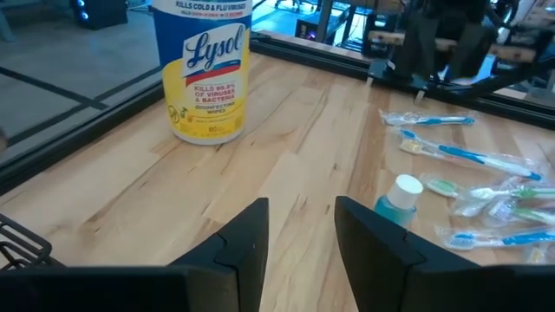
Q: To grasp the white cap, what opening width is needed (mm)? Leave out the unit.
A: 22
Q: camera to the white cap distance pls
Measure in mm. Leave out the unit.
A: 229
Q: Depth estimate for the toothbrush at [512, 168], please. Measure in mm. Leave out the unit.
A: 364
